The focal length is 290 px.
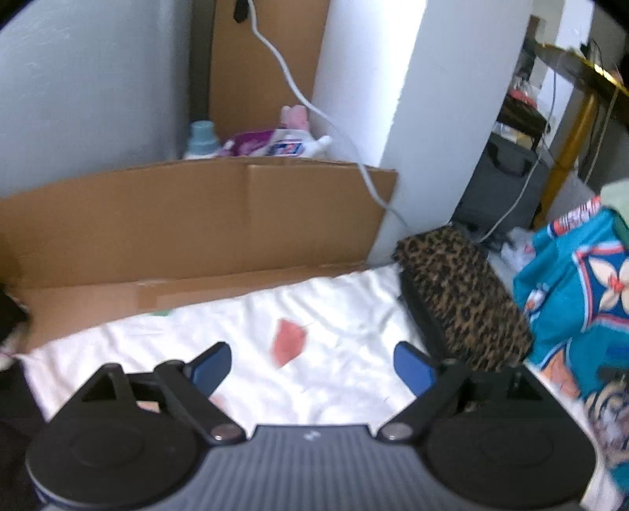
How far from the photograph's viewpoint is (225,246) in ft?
1.547

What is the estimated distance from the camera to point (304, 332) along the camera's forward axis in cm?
43.5

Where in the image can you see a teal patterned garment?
[570, 299]

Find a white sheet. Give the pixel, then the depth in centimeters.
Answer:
(236, 326), 42.3 centimeters

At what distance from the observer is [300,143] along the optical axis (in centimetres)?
42.6

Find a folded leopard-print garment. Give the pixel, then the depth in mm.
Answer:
(460, 295), 416 mm

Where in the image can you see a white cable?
[343,134]

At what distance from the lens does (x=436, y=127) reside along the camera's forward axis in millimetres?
396

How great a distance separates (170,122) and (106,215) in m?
0.181

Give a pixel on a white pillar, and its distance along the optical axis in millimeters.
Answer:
(433,118), 381 millimeters

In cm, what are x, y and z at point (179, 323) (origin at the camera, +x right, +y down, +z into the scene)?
(-20.2, 7.3, 40.7)

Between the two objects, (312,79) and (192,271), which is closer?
(192,271)

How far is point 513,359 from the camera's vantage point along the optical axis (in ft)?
1.265

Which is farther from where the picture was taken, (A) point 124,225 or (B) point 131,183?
(A) point 124,225

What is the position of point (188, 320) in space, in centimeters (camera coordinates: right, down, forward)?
(-19.1, 6.8, 41.5)

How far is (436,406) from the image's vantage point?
0.217 ft

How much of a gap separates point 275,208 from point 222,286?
0.168 metres

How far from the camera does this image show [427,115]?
14.80 inches

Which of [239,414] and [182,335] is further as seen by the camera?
[182,335]

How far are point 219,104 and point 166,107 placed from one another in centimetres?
24.8

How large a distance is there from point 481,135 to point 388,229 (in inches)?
10.57

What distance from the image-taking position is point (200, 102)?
53.7 centimetres
